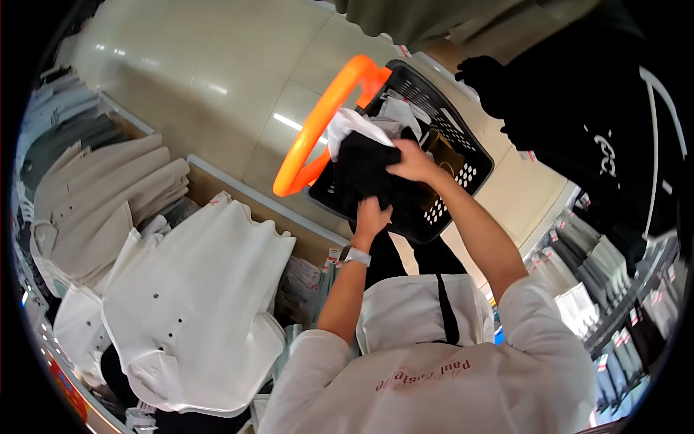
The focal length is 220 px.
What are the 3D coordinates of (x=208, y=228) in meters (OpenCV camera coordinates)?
(-0.463, 0.056, 0.601)

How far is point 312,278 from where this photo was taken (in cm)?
96.1

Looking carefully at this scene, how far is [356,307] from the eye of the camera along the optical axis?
429 mm

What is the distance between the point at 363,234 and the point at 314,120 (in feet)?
0.982

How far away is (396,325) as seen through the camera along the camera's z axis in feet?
1.477

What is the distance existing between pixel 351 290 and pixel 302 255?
88.6cm

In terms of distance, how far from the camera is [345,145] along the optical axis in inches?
16.81

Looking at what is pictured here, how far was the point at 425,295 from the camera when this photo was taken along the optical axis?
0.484 meters

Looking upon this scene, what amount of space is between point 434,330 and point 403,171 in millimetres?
332

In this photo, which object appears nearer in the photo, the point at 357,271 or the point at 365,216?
the point at 357,271

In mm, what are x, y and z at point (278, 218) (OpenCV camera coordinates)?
(-416, 39, 1186)

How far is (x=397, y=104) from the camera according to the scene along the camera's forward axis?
55.7 centimetres

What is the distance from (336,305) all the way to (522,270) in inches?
13.85

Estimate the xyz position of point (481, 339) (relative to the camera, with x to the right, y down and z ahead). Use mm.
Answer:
(275, 278, 366)

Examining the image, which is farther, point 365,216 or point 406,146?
point 365,216

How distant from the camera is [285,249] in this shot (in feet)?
2.443

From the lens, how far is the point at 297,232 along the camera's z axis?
3.870ft

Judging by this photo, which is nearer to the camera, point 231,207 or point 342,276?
point 342,276

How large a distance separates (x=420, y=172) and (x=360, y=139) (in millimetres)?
131

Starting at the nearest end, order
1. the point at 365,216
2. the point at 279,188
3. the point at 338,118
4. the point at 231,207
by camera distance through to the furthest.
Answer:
1. the point at 279,188
2. the point at 338,118
3. the point at 365,216
4. the point at 231,207

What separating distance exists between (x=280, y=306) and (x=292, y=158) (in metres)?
0.864

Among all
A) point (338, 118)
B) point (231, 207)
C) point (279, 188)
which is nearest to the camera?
point (279, 188)

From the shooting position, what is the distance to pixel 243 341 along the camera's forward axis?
41.1 cm
